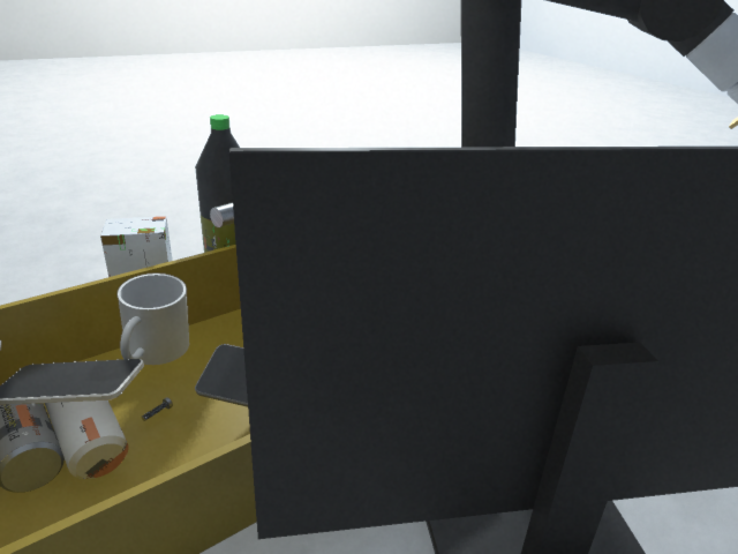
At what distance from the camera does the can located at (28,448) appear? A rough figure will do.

62 cm.

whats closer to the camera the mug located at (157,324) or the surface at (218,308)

The mug located at (157,324).

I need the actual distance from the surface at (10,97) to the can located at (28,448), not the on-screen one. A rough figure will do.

201 cm.

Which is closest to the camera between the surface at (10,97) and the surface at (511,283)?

The surface at (511,283).

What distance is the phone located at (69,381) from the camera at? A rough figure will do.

66 cm.

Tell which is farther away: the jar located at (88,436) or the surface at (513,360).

The jar located at (88,436).

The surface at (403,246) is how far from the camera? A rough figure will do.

40 cm.

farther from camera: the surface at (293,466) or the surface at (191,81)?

The surface at (191,81).

